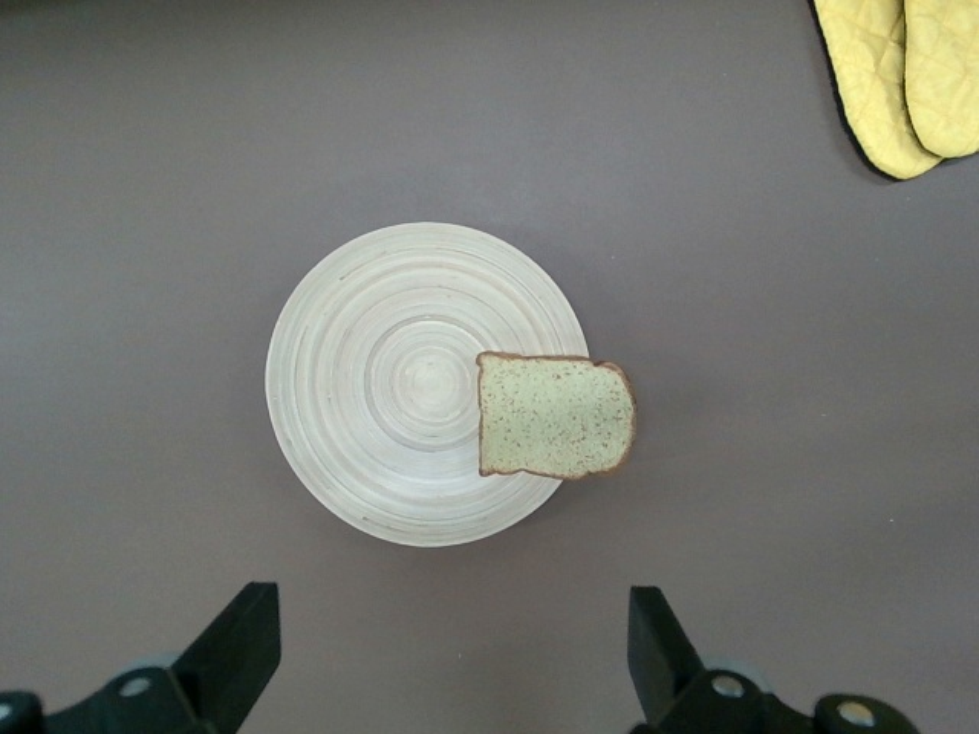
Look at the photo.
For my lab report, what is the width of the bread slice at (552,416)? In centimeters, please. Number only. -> 13.9
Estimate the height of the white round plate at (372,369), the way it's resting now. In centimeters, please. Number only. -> 3.1
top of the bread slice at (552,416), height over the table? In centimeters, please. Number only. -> 6.7
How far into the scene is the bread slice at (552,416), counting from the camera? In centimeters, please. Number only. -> 52.8
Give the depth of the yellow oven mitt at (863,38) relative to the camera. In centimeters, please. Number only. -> 51.6
